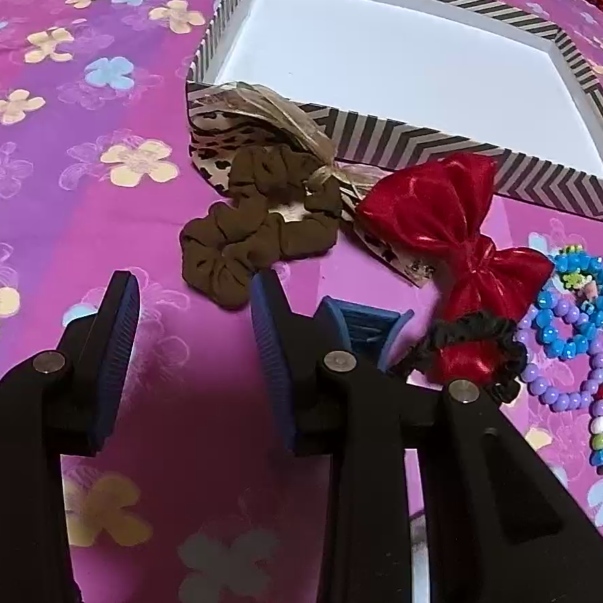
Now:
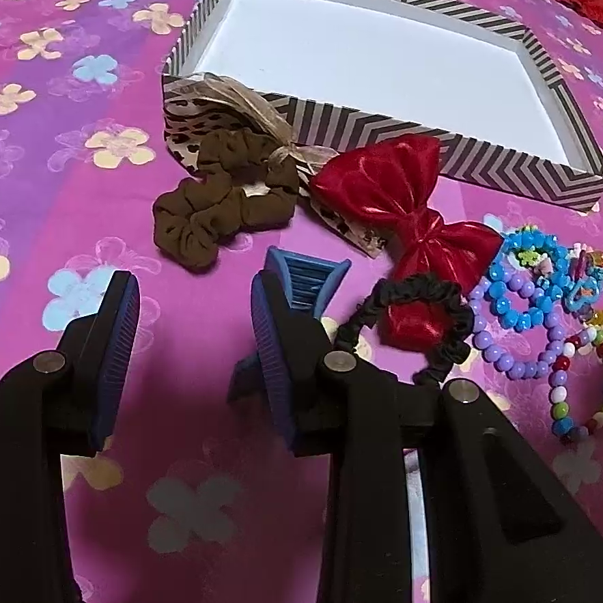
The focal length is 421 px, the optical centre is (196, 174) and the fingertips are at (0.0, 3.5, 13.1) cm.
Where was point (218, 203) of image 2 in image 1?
[255, 232]
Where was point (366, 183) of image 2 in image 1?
[417, 208]
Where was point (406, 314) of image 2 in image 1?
[458, 353]
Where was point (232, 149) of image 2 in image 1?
[269, 169]
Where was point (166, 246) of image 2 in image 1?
[197, 281]
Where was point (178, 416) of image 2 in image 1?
[200, 448]
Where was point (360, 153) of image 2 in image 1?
[410, 174]
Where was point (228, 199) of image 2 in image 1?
[265, 227]
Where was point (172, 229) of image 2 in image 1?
[203, 262]
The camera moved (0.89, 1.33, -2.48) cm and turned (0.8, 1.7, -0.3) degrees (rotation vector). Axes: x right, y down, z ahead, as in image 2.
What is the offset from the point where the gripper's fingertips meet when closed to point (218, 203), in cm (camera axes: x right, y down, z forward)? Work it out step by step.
Match in image 1: (255, 232)
Lens distortion: small
Corrected for the turn = (255, 232) rotated by (-0.8, -1.7, 0.3) degrees = (242, 238)
Disparity in y = 238 - 203 = 35 px
Pixels from centre = 238 - 174 = 64 px
Depth = (focal length · move down - pixels from centre · move ahead) / disparity = (421 · 1.33 - 64 · (-2.48)) / 35 = (559.93 - (-158.72)) / 35 = 718.65 / 35 = 20.5 cm
Right of the camera = (x - centre x) · depth / focal length = (218 - 196) · 20.5 / 421 = 1.1 cm
Down from the camera = (y - centre y) · depth / focal length = (203 - 174) · 20.5 / 421 = 1.4 cm
Offset = (right, down, depth) - fingertips = (1.1, 1.4, 20.5) - (0.0, 3.5, 13.1) = (1.1, -2.1, 7.4) cm
Is that point where the fingertips would close? no
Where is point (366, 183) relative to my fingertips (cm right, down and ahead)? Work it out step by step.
Match in image 1: (417, 208)
Lens distortion: too large to triangulate
Depth ≈ 18.9 cm
Right of the camera ≈ 8.1 cm
Down from the camera ≈ 0.4 cm
Offset = (right, down, depth) - fingertips = (8.1, 0.4, 18.9) - (0.0, 3.5, 13.1) = (8.1, -3.1, 5.8) cm
Is that point where the fingertips would close? no
